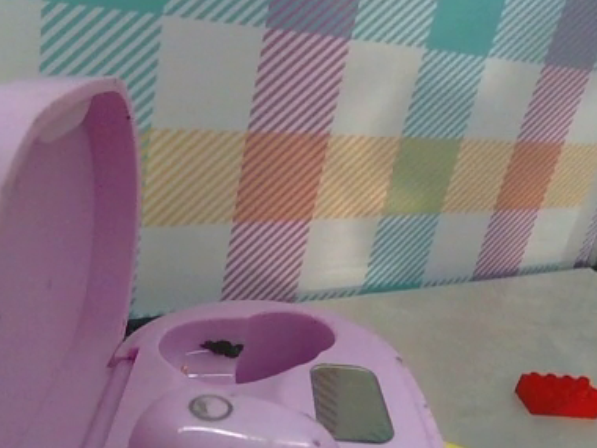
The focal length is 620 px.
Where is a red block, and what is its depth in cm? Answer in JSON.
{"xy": [544, 393], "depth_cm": 51.8}
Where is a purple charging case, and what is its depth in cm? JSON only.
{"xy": [13, 406], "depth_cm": 7.2}
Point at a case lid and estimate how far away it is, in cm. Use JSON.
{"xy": [32, 308], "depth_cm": 8.0}
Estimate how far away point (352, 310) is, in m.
0.625
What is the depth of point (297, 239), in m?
0.620
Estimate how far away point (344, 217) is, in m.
0.636
